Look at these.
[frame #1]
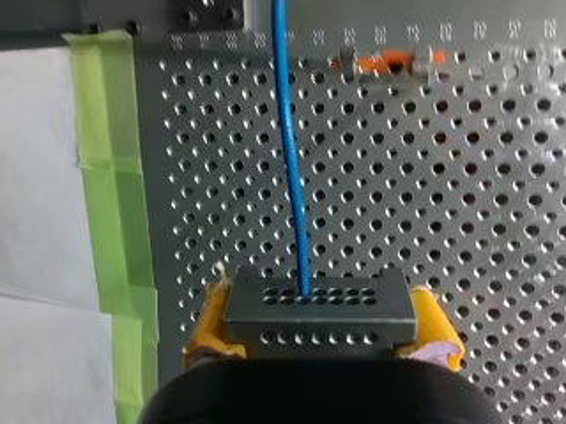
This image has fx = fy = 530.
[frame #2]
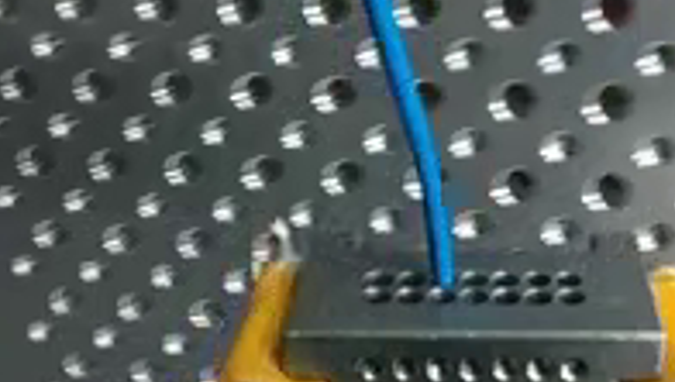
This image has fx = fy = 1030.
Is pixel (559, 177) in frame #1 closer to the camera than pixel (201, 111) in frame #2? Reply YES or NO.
NO.
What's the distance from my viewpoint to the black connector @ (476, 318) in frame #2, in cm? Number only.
11.4
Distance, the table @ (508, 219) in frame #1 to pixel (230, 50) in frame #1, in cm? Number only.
21.7
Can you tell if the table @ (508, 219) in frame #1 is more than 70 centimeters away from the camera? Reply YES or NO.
NO.
